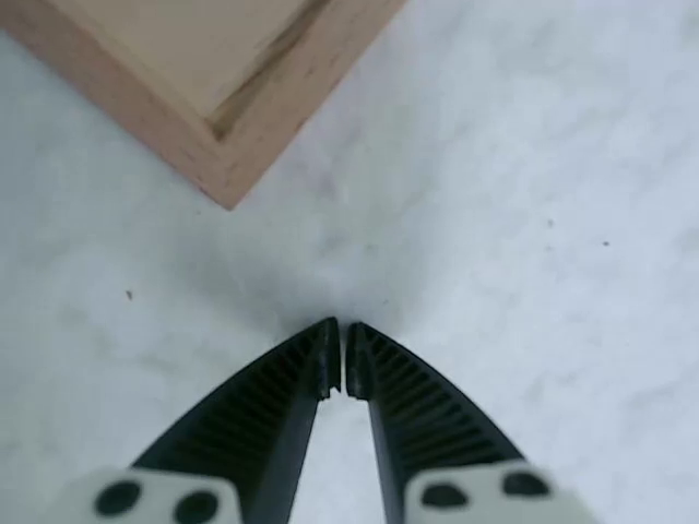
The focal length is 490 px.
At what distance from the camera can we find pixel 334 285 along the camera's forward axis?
113 mm

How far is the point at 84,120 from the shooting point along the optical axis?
0.324 feet

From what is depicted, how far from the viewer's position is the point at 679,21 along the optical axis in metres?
0.093

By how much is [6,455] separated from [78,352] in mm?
42

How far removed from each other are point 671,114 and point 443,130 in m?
0.046

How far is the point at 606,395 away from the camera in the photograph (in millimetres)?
124

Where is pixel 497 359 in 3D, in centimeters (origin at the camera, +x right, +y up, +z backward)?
(3.3, -2.4, -12.0)

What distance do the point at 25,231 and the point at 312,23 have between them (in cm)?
7.6

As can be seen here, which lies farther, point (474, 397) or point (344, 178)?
point (474, 397)

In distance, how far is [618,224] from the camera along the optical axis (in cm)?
10.8

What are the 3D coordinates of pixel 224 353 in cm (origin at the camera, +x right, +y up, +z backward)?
(-3.3, -2.2, -12.0)

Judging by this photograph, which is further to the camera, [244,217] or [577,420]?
[577,420]

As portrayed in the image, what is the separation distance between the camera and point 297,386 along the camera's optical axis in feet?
0.313

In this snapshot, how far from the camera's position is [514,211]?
0.349 feet

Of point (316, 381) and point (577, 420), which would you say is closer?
point (316, 381)

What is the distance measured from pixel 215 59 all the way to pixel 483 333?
83mm

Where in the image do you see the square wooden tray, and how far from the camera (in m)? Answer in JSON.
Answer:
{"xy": [224, 164], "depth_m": 0.094}

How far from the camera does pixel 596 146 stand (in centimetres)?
10.1
